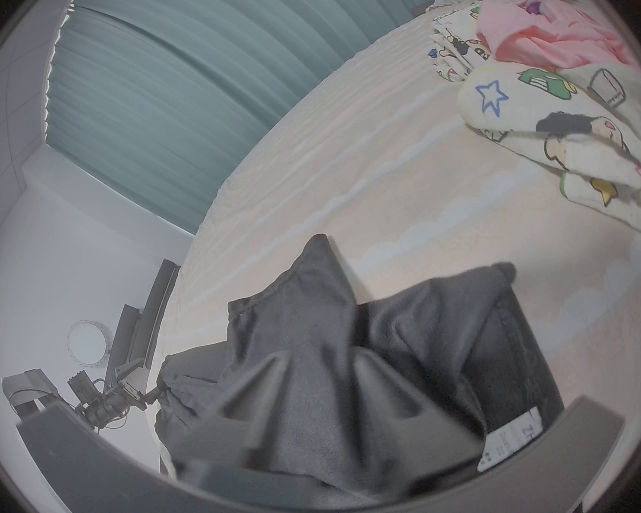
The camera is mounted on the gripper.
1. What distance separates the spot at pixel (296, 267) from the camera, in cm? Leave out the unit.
17
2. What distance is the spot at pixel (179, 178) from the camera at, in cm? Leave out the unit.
151
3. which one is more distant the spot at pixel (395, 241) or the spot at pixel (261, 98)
spot at pixel (261, 98)
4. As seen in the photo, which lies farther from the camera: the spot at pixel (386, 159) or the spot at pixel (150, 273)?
spot at pixel (150, 273)
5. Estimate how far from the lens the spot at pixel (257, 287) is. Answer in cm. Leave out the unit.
21
